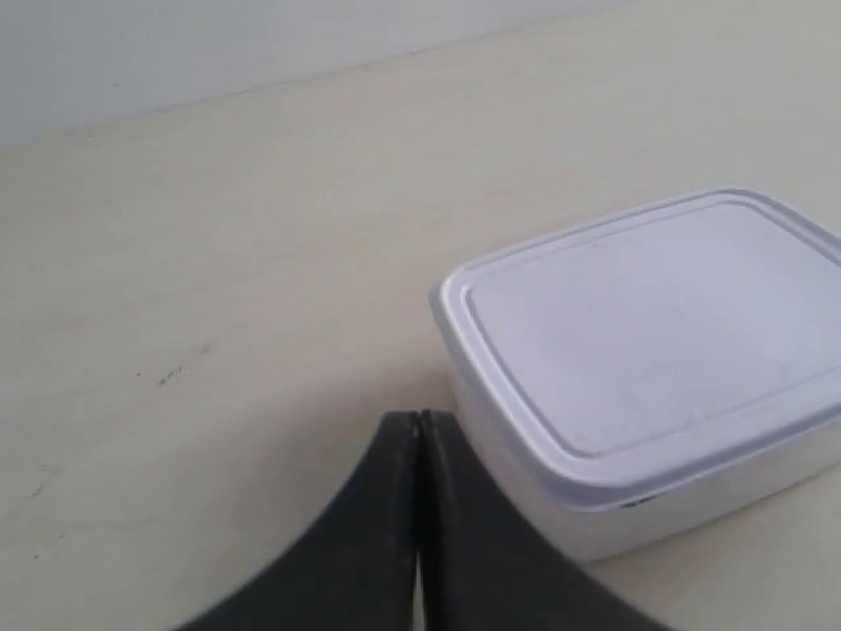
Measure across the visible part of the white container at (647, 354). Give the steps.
True size ≈ 14.4 cm
Edge pixels: (614, 215), (708, 519)
Size in the image = √((708 - 614)² + (519 - 215)²) = 318 px
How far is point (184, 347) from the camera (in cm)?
37.3
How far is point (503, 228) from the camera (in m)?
0.43
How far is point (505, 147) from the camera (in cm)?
51.2
